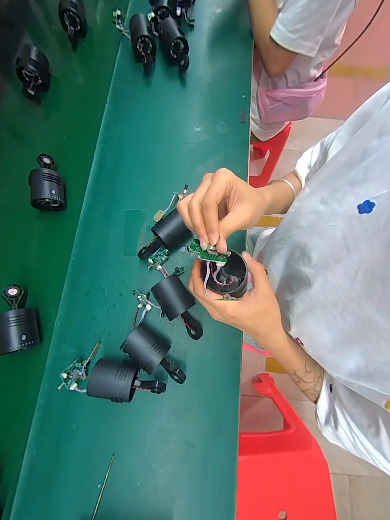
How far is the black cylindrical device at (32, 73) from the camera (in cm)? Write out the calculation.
Endpoints: (29, 44), (37, 103)
True size ≈ 14.3 cm
Size in pixels = √((37 - 29)² + (103 - 44)²) = 60 px
Focal length ≈ 200 px
Depth = focal length × true size / size in pixels = 200 × 14.3 / 60 = 47.7 cm
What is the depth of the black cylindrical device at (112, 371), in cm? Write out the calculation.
Endpoints: (67, 366), (165, 390)
True size ≈ 16.6 cm
Size in pixels = √((165 - 67)² + (390 - 366)²) = 101 px
Depth = focal length × true size / size in pixels = 200 × 16.6 / 101 = 32.9 cm
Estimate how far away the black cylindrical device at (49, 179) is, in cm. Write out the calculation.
Endpoints: (43, 153), (50, 212)
True size ≈ 11.9 cm
Size in pixels = √((50 - 43)² + (212 - 153)²) = 59 px
Depth = focal length × true size / size in pixels = 200 × 11.9 / 59 = 40.3 cm
